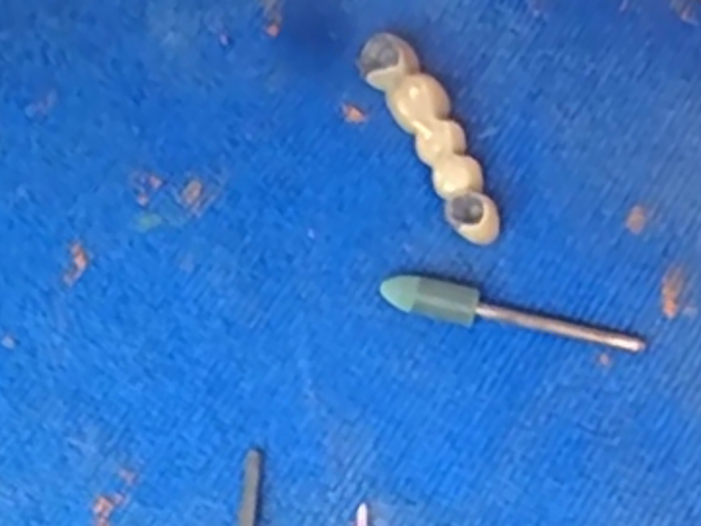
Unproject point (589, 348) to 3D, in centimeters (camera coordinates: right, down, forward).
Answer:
(3.7, 1.3, 16.7)

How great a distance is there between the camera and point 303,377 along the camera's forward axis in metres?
0.167

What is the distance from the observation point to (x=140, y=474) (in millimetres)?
163

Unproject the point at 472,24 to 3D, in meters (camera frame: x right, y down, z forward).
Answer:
(0.021, -0.041, 0.181)

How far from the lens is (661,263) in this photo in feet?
0.561

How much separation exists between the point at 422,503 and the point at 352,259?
3.9 centimetres

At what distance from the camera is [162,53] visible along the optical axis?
0.180 metres

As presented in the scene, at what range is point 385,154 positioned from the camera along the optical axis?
17.5 cm

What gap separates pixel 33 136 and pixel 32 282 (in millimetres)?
24

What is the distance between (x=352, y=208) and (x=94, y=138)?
4.3 cm

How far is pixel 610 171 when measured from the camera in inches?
6.90

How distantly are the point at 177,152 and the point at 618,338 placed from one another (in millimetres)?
76

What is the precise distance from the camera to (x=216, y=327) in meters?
0.169

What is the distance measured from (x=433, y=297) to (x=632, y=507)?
0.043 m

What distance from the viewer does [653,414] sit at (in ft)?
0.542

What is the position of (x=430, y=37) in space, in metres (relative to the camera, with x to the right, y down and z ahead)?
(0.013, -0.038, 0.181)

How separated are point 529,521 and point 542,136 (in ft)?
0.201

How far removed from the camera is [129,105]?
0.178 metres
